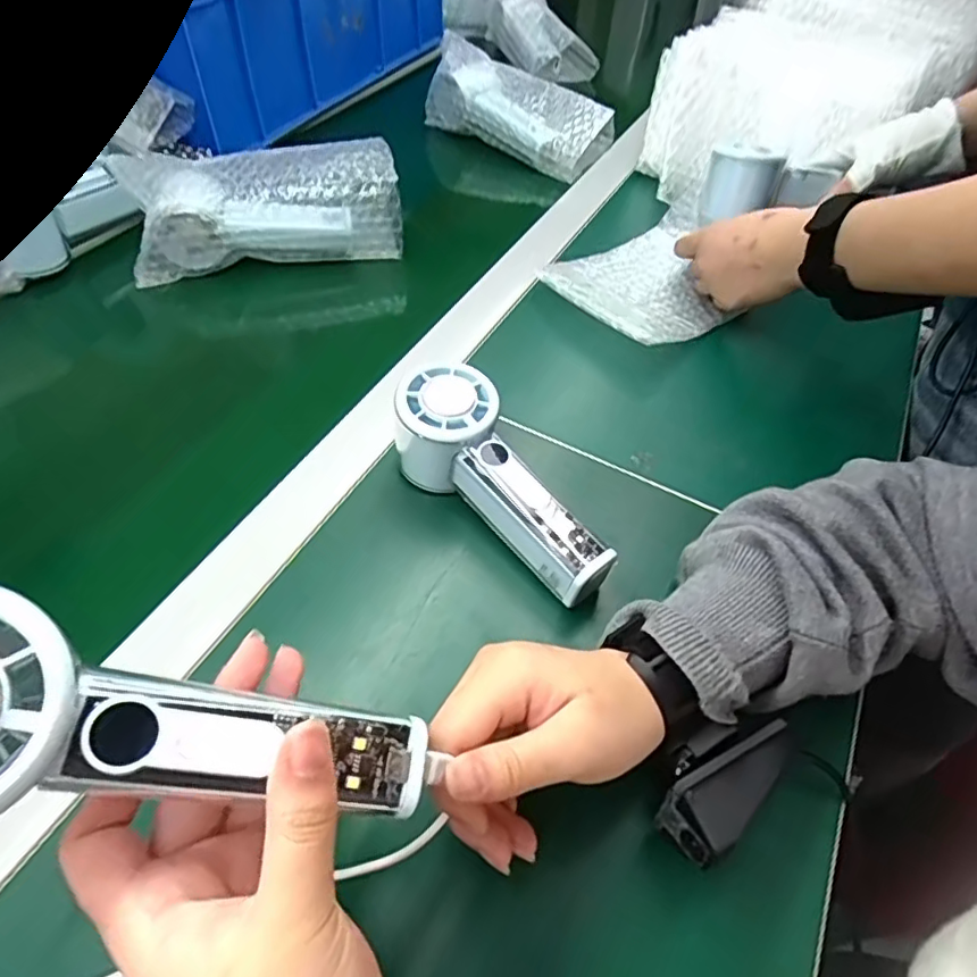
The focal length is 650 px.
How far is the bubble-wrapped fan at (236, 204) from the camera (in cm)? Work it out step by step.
Edges: (144, 219), (399, 190)
True size ≈ 21.0 cm
Size in pixels = √((399 − 144)² + (219 − 190)²) = 257 px
Distance from the camera = focal length × true size ÷ size in pixels = 650 × 21.0 ÷ 257 = 53.1 cm
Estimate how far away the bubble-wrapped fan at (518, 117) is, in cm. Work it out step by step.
Edges: (434, 73), (603, 154)
True size ≈ 20.4 cm
Size in pixels = √((603 − 434)² + (154 − 73)²) = 187 px
Distance from the camera = focal length × true size ÷ size in pixels = 650 × 20.4 ÷ 187 = 70.9 cm
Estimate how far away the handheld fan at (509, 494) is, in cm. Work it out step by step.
Edges: (408, 375), (576, 606)
True size ≈ 16.0 cm
Size in pixels = √((576 − 408)² + (606 − 375)²) = 286 px
Distance from the camera = focal length × true size ÷ size in pixels = 650 × 16.0 ÷ 286 = 36.4 cm
